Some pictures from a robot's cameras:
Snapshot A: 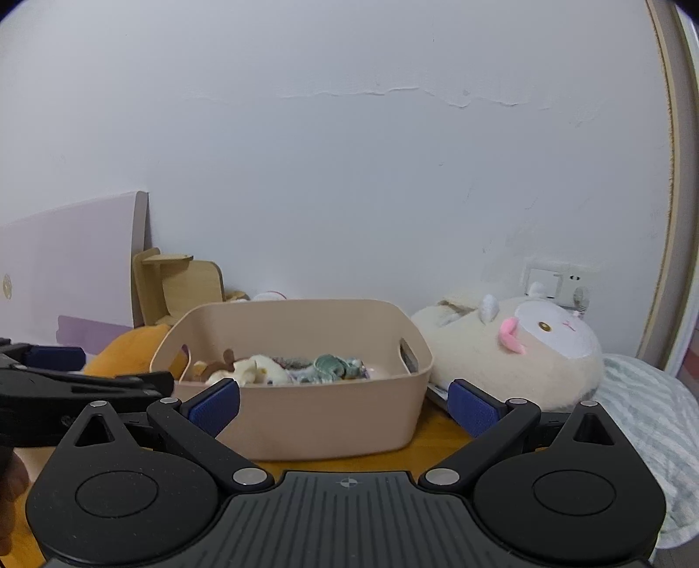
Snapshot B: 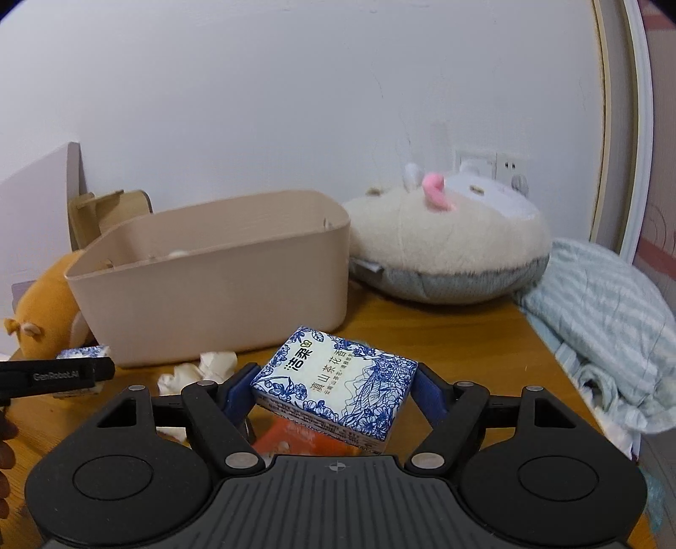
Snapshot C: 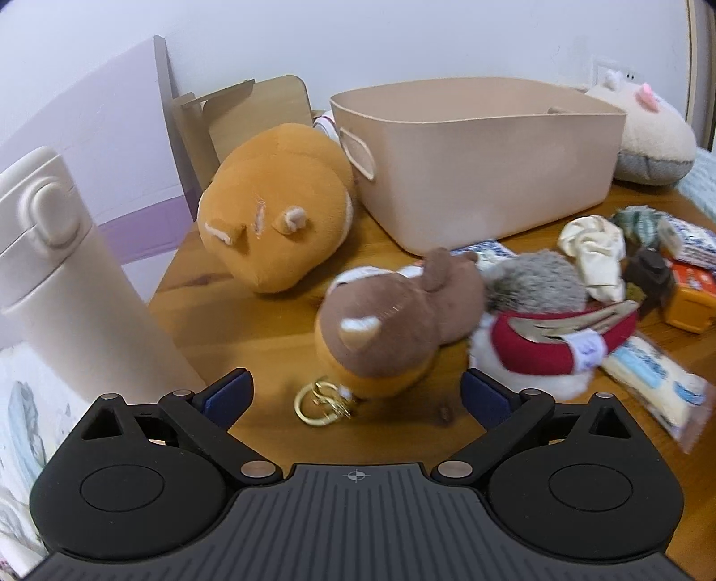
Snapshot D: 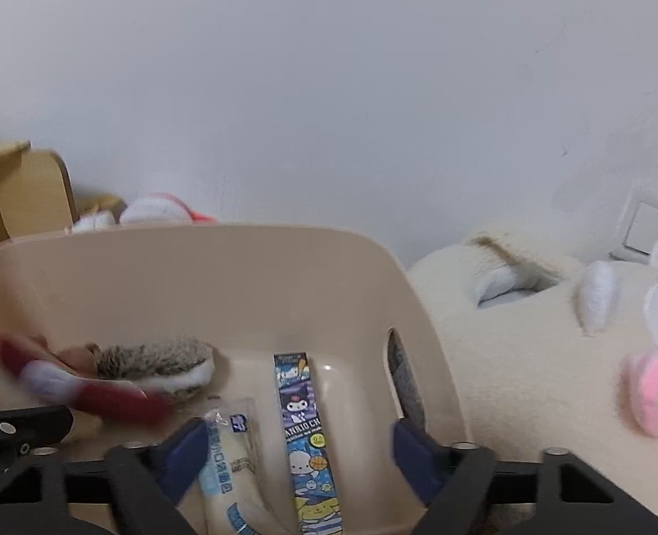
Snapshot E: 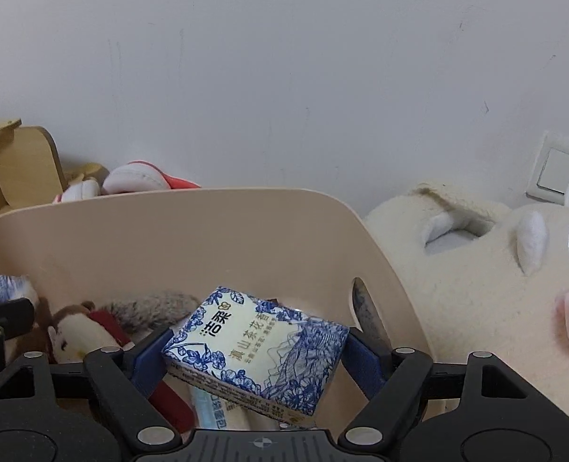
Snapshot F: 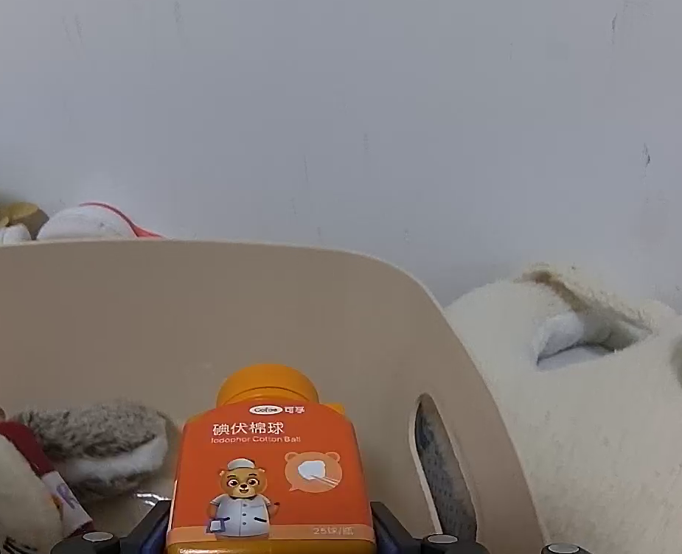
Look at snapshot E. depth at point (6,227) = 22 centimetres
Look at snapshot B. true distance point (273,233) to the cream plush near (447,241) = 25 centimetres
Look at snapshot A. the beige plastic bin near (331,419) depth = 29 centimetres
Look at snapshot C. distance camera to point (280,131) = 26 centimetres
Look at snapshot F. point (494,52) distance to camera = 33 centimetres
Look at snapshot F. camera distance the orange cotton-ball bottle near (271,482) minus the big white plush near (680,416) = -5 centimetres
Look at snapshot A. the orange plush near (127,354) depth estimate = 33 centimetres
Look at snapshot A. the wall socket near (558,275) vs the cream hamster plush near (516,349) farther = The wall socket
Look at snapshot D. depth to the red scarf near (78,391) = 17 centimetres
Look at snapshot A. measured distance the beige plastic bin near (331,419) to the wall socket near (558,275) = 51 centimetres
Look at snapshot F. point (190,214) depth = 40 centimetres
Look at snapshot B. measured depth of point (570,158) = 49 centimetres
